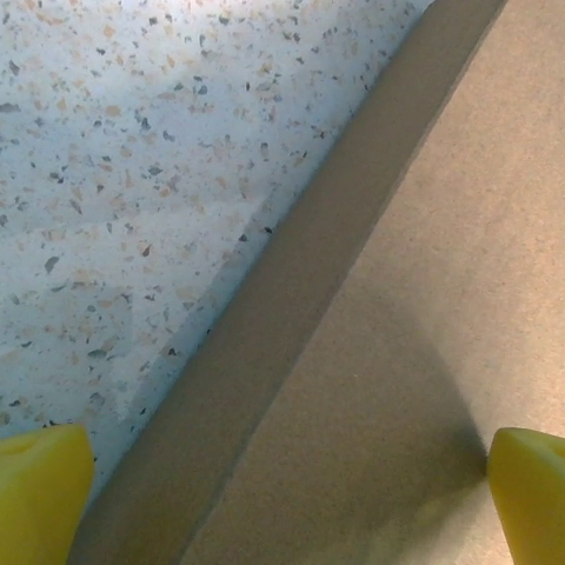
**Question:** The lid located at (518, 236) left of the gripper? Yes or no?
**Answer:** No

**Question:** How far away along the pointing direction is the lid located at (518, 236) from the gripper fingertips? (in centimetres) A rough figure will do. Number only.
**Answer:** 3

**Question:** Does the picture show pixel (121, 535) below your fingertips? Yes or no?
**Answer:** Yes

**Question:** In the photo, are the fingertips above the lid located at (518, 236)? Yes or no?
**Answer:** No

